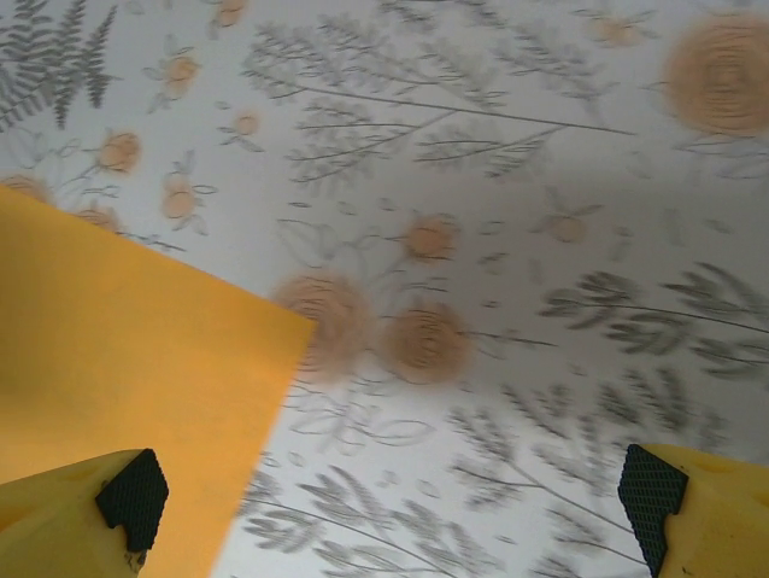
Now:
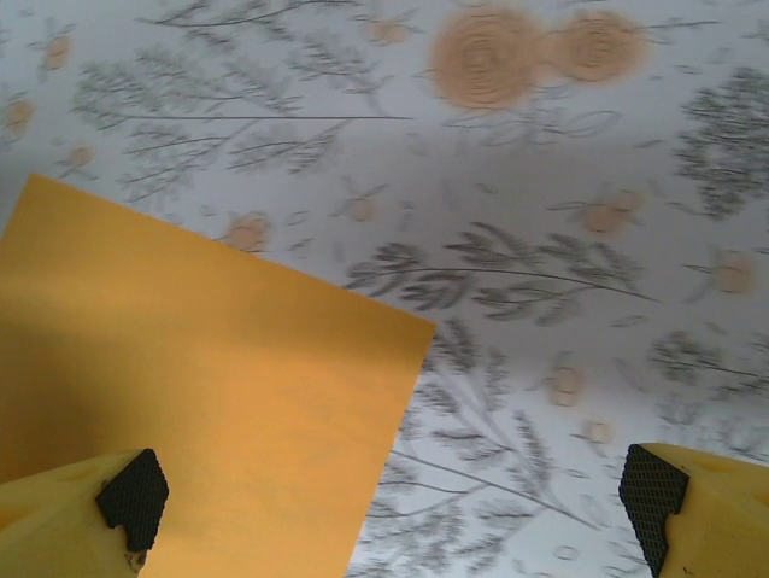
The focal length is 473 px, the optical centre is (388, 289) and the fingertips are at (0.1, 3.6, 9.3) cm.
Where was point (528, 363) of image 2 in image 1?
[749, 432]
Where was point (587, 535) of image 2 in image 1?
out of view
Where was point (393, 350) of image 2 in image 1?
[591, 393]
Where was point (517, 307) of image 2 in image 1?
[744, 366]
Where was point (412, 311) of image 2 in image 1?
[618, 352]
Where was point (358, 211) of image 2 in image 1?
[564, 231]
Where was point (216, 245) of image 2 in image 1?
[393, 245]
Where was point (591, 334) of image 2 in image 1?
out of view
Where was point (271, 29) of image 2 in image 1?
[480, 13]
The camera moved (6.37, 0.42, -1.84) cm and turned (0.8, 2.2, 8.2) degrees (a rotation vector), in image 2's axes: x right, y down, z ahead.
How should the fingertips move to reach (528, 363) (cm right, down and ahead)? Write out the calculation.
Same point in image 1: (749, 432)
Lens distortion: small
Without the rotation = (749, 432) rotated by (-0.8, -2.2, -8.2) degrees = (739, 385)
Shift in x = 739 - 528 = 211 px
Pixels from centre = 739 - 388 = 351 px
Depth = (focal length · move right - pixels from centre · move ahead) / shift = (473 · 6.37 - 351 · (-1.84)) / 211 = (3013.01 - (-645.84)) / 211 = 3658.85 / 211 = 17.3 cm
Right of the camera = (x - centre x) · depth / focal length = (528 - 388) · 17.3 / 473 = 5.1 cm
Down from the camera = (y - centre y) · depth / focal length = (363 - 289) · 17.3 / 473 = 2.7 cm
Offset = (right, down, depth) - fingertips = (5.1, 2.7, 17.3) - (0.1, 3.6, 9.3) = (5.0, -0.9, 8.0) cm
Between the fingers? no
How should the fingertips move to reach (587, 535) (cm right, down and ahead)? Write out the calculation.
Same point in image 1: out of view, so can't triangulate
Estimated depth ≈ 15.8 cm
Right of the camera ≈ 6.8 cm
Down from the camera ≈ 8.3 cm
Offset = (right, down, depth) - fingertips = (6.8, 8.3, 15.8) - (0.1, 3.6, 9.3) = (6.7, 4.7, 6.5) cm
Between the fingers? no
